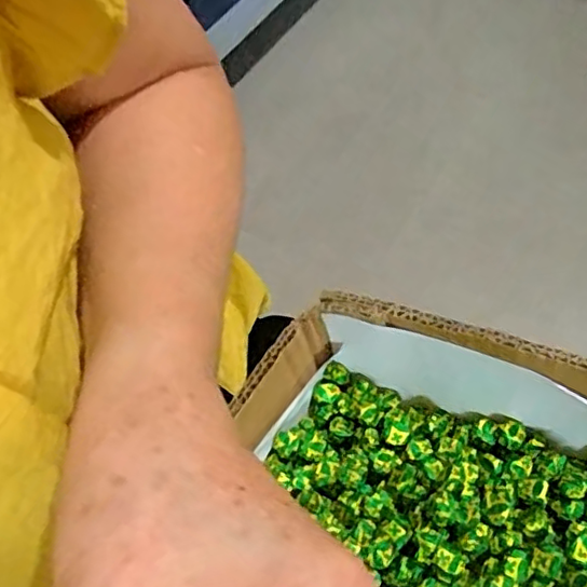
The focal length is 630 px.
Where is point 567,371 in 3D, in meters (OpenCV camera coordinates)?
(0.107, 0.030, 0.229)

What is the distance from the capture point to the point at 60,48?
0.702ft

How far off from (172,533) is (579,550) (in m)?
0.151

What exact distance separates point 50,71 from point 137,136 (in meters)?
0.053

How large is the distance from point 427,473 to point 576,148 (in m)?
0.763

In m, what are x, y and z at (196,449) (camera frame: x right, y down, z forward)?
(-0.022, 0.038, 0.160)

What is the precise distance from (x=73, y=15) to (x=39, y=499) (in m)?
0.136

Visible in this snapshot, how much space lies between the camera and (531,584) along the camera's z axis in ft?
0.706

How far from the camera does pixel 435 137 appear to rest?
3.105 feet

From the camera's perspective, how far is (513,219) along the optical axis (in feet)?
2.779

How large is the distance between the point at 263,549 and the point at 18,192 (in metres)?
0.113

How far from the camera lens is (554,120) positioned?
914 millimetres

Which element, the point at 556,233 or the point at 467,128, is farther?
the point at 467,128

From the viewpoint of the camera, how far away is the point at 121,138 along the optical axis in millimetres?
274

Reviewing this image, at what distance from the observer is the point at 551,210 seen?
83.2 cm

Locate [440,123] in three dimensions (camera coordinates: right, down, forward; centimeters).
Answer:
(22.8, -25.5, 95.4)

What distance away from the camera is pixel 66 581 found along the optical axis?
143mm

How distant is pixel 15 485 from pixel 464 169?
0.813 m

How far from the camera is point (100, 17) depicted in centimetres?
19.9
